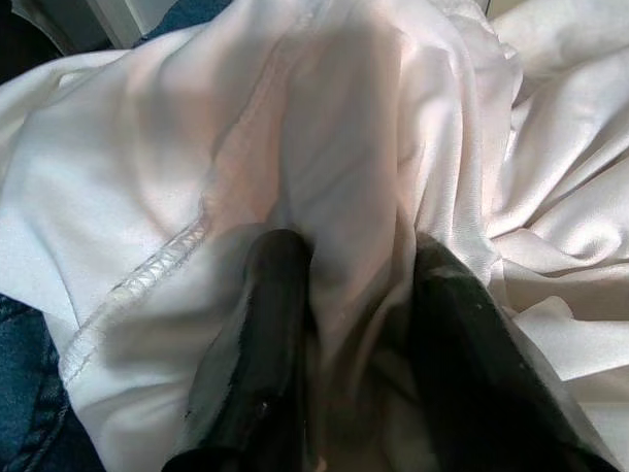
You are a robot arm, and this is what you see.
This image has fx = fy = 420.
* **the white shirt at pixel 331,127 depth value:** 9 cm.
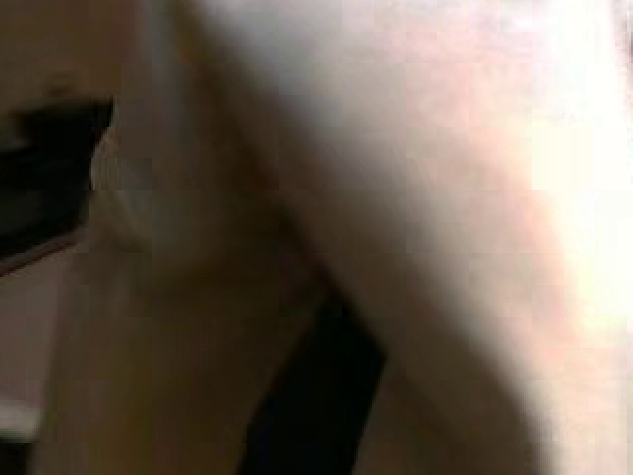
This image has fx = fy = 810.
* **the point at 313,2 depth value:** 6 cm.
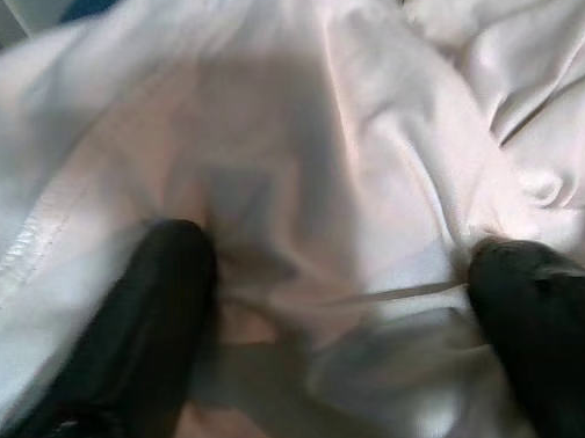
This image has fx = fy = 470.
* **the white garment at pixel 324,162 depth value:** 10 cm.
